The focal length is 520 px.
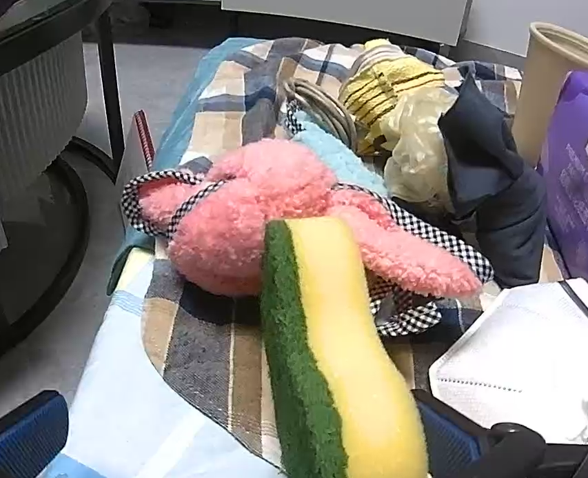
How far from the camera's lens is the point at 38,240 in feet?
2.51

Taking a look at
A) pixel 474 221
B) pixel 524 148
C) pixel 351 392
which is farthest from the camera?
pixel 524 148

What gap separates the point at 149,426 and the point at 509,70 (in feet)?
1.68

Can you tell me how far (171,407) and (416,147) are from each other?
0.15 m

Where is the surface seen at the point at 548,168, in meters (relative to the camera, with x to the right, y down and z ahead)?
(0.168, -0.048, 0.302)

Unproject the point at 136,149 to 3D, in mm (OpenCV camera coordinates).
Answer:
(-236, -139, 740)

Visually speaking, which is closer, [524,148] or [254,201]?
[254,201]

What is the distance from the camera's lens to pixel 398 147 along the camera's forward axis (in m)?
0.24

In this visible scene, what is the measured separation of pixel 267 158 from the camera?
0.20 metres

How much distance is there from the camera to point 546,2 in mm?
1488

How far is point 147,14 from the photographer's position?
1.52 metres

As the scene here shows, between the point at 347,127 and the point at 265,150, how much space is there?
0.370 feet

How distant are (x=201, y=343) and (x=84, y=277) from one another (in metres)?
0.62

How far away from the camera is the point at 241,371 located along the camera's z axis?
0.20 m

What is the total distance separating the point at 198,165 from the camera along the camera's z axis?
0.31 metres

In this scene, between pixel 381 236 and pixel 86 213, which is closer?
pixel 381 236

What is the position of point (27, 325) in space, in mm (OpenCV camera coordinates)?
(-384, 123, 658)

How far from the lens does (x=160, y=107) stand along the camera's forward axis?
1.19 meters

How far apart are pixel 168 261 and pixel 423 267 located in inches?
4.54

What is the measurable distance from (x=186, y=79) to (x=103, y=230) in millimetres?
629

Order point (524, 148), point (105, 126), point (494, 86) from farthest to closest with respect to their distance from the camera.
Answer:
point (105, 126) > point (494, 86) > point (524, 148)

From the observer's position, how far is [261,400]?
0.19 metres

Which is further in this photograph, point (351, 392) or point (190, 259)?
point (190, 259)
